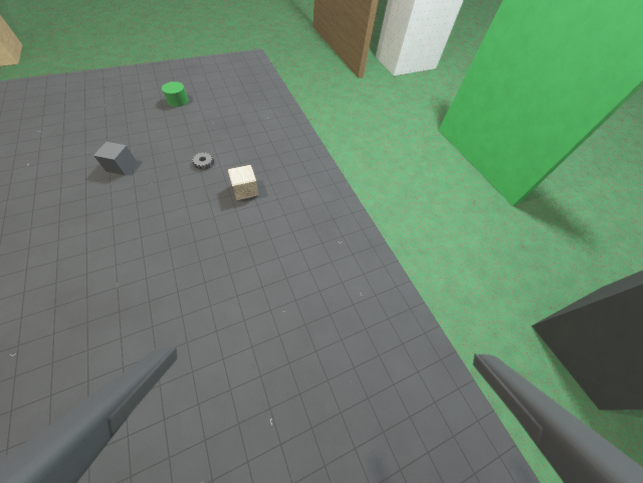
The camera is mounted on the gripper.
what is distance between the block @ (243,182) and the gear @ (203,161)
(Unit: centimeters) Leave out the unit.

9.6

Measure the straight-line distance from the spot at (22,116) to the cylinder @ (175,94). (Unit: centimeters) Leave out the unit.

24.0

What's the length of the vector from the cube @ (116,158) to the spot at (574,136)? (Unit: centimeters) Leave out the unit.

152.8

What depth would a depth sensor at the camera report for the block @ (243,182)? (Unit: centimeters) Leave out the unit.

36.3

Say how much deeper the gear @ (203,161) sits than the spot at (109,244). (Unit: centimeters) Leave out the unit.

7.3

